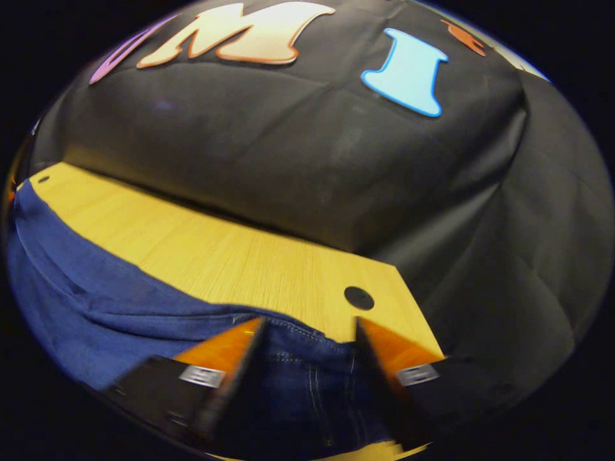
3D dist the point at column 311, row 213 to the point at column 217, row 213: 17.2 cm
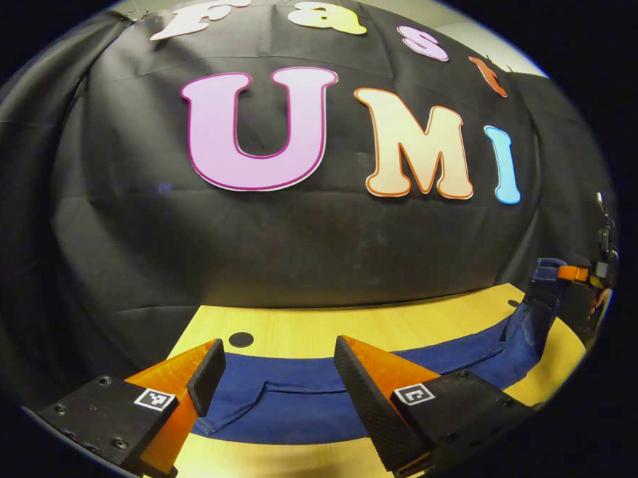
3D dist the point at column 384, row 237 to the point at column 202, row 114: 49.3 cm
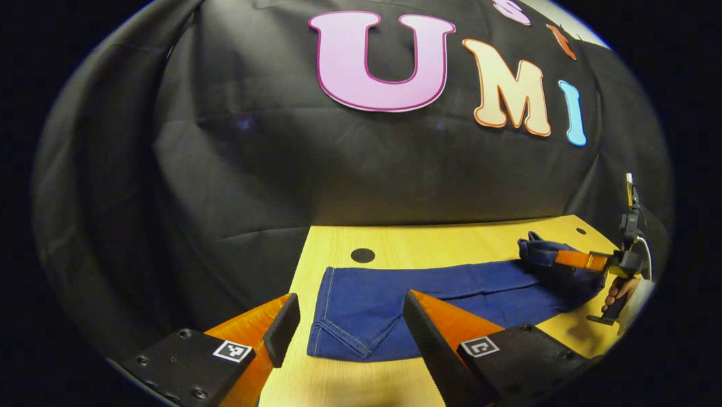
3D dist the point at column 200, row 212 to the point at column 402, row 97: 61.1 cm
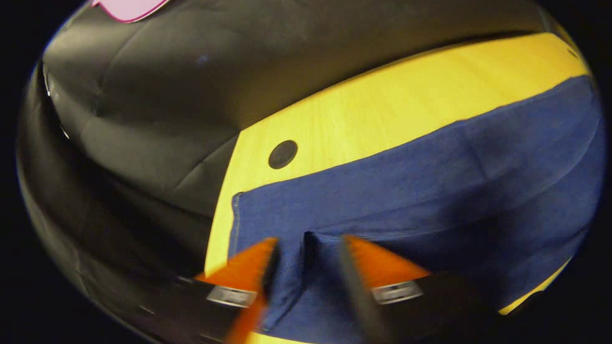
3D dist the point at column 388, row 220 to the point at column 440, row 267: 6.4 cm
